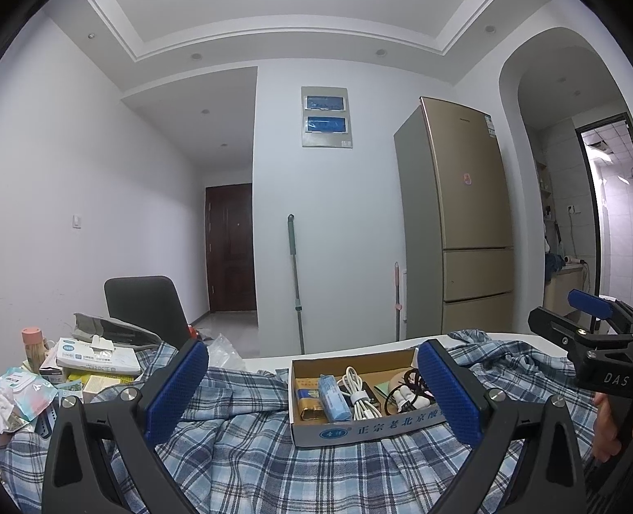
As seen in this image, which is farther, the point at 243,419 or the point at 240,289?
the point at 240,289

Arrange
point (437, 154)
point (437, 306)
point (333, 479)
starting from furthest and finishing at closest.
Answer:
point (437, 306) → point (437, 154) → point (333, 479)

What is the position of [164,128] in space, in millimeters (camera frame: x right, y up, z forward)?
(-1721, 1491, 2217)

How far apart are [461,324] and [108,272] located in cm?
245.6

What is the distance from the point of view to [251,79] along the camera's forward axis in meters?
1.670

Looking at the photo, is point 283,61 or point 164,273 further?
point 164,273

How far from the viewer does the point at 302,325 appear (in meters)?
1.499

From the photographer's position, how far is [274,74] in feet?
4.903

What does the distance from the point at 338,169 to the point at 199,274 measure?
120.19 inches

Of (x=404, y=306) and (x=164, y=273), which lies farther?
(x=164, y=273)

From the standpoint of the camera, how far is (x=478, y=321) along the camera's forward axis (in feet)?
3.587

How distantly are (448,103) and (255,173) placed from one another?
1.238 metres

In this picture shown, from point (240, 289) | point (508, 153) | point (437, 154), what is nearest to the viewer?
point (437, 154)

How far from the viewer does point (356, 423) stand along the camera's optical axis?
0.774ft

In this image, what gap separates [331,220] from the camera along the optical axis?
1.531 meters

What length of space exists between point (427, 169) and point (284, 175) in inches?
33.45

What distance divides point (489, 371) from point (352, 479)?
347 mm

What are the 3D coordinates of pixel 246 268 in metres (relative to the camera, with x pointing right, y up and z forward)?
(-1.155, -0.191, 4.047)

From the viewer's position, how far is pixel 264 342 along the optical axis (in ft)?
4.841

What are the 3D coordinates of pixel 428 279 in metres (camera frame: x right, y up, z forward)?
(0.606, -0.117, 1.261)

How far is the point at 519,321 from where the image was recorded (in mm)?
1240

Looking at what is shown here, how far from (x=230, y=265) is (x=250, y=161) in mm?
1749

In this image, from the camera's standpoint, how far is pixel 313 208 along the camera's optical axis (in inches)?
59.93
